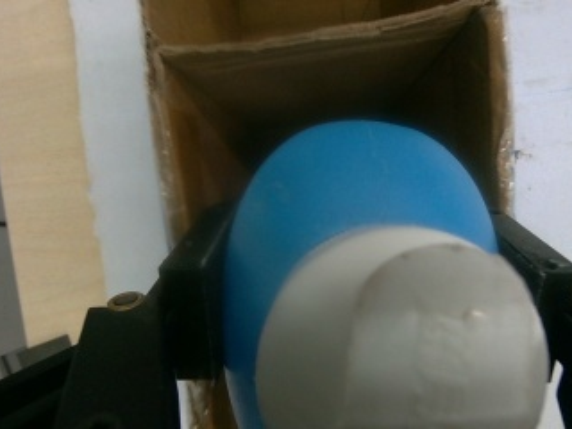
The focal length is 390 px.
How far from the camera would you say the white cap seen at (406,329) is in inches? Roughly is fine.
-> 2 inches
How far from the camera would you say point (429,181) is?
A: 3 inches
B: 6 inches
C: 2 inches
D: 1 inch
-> A
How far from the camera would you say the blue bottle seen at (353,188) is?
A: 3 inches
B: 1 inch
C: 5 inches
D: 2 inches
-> A
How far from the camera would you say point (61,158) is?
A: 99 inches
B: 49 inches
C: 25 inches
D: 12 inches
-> D
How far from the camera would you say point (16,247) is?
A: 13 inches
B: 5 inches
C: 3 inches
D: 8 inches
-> A
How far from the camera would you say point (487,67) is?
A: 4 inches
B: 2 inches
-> A
